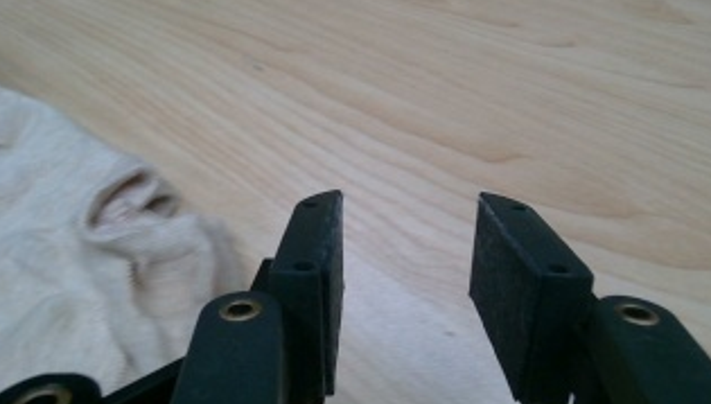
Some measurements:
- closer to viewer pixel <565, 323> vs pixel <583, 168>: pixel <565, 323>
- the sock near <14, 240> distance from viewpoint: 18 cm
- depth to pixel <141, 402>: 6 cm
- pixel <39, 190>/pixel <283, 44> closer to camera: pixel <39, 190>
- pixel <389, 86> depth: 24 cm
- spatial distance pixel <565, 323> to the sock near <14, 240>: 19 cm
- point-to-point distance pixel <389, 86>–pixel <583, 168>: 10 cm
